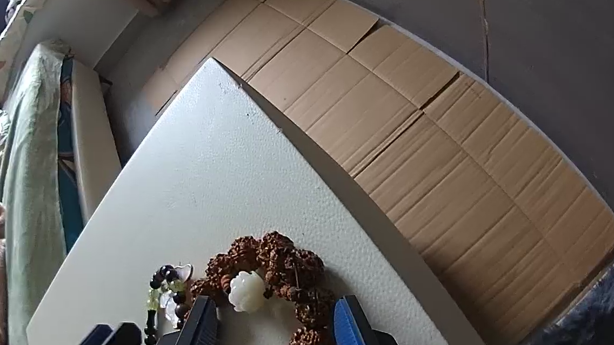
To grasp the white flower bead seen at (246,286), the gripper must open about 15 mm.
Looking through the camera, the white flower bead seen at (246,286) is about 147 mm away.
